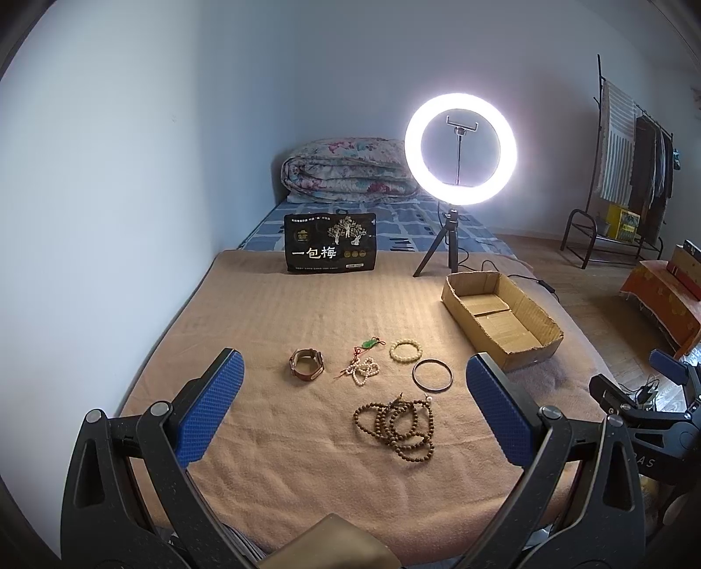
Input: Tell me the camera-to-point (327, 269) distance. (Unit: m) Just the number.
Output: 0.7
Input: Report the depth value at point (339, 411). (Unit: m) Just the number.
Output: 0.4
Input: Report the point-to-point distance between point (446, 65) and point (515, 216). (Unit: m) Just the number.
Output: 1.3
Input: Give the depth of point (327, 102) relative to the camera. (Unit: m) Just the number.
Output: 1.5
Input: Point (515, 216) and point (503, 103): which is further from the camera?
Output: point (515, 216)
